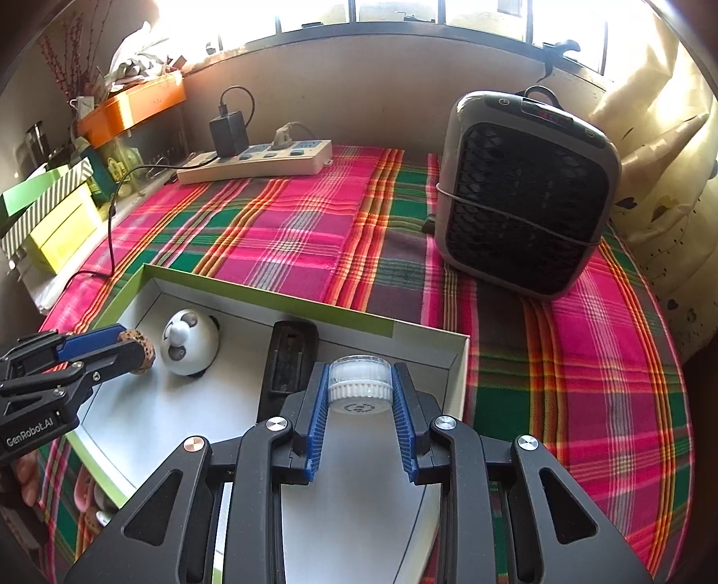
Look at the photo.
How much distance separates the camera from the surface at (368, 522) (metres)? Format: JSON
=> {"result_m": 0.100}
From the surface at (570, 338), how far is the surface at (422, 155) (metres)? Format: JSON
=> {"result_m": 0.324}
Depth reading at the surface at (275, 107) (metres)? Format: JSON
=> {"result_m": 0.402}
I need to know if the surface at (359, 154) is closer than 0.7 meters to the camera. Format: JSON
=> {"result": true}
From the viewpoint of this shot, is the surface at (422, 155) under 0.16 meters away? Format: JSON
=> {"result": false}
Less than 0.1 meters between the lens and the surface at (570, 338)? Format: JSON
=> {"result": false}
